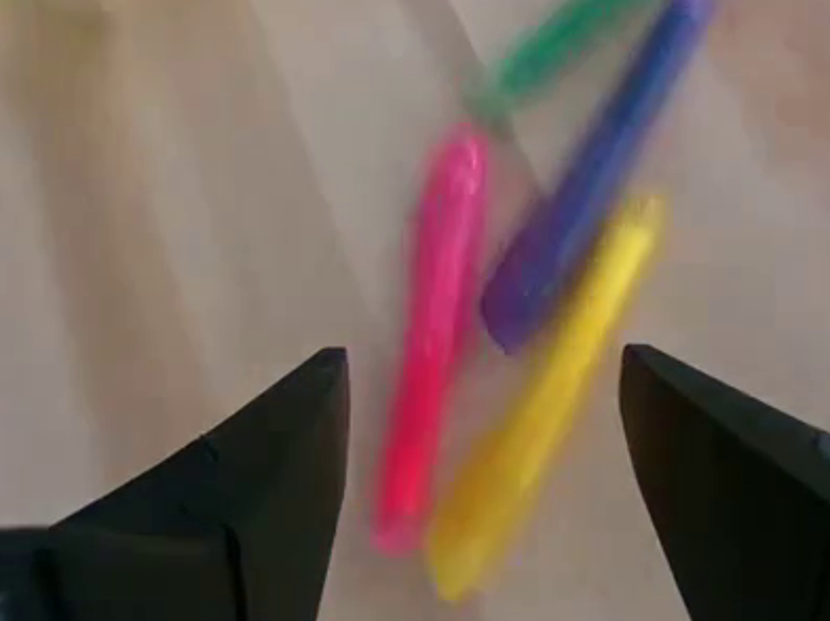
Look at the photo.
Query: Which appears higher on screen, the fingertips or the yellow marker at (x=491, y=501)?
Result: the fingertips
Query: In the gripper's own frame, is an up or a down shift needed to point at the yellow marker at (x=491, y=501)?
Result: down
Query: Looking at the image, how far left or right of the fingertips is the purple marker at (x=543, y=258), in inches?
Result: 0.5 in to the right
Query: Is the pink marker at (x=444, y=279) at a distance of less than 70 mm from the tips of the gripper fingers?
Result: yes
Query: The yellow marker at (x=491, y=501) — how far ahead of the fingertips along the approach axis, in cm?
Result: around 1.5 cm
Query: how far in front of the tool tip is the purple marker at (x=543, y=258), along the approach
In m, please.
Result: around 0.042 m
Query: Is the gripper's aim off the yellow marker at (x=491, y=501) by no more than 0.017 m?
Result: no
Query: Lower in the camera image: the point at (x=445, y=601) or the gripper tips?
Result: the point at (x=445, y=601)
